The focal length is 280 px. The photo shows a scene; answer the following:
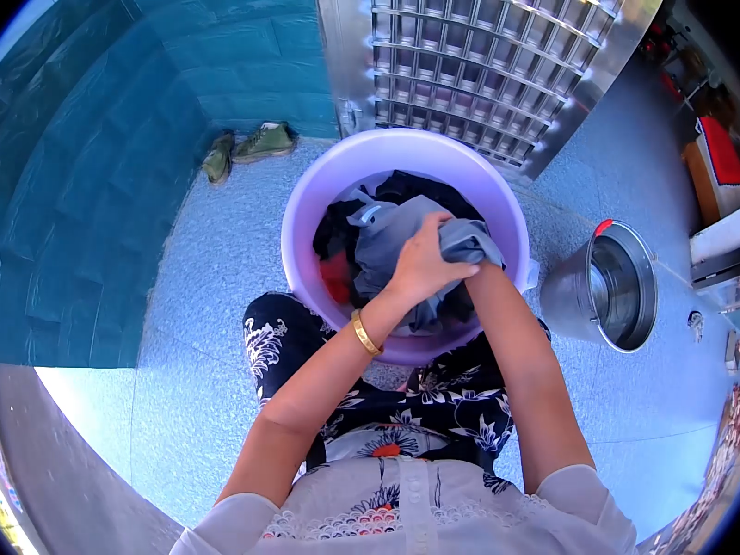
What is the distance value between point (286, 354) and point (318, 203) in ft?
1.497

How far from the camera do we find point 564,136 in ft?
1.780

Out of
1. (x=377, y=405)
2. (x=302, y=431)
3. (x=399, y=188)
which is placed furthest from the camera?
(x=399, y=188)

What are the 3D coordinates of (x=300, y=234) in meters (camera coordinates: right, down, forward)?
(-0.158, -0.098, 0.629)

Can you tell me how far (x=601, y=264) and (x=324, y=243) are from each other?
2.535 feet

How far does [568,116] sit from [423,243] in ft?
1.889

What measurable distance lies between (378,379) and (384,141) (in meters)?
0.620

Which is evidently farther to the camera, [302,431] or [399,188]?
[399,188]

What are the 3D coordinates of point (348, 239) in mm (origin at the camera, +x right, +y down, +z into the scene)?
(-55, -99, 722)

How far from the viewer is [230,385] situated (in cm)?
71.9

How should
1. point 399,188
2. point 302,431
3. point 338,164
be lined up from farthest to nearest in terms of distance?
point 399,188, point 338,164, point 302,431

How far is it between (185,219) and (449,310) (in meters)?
0.913

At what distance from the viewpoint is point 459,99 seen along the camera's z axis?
60.2 cm

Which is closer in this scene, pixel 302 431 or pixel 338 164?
pixel 302 431

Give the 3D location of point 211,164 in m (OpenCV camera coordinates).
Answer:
(-0.529, -0.383, 0.790)

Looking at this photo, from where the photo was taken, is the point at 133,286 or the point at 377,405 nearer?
the point at 377,405

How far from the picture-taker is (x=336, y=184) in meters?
0.714

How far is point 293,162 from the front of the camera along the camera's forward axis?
87.6 cm

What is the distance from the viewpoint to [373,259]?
69.5 cm

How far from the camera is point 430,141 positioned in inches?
25.04

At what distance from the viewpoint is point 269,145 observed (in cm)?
82.8

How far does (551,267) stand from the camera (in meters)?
0.773

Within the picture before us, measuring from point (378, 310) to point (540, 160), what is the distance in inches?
29.19
